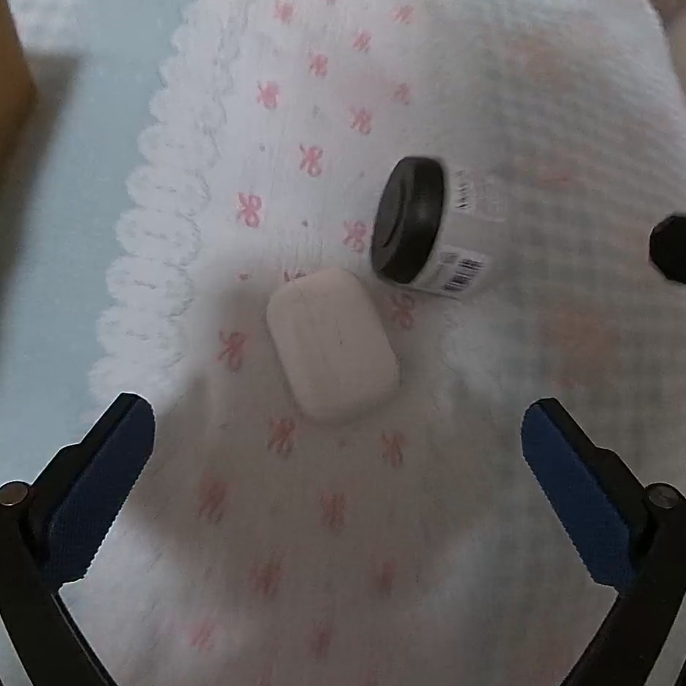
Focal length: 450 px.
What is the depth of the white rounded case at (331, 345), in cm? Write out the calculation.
Physical size ≈ 5.0 cm
Edges: (281, 365), (383, 325)
Size in the image = √((383 − 281)² + (365 − 325)²) = 110 px
Distance from the camera = focal length × physical size / size in the image = 450 × 5.0 / 110 = 20.5 cm
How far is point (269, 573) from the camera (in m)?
0.18
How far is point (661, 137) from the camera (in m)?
0.35
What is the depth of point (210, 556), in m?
0.17
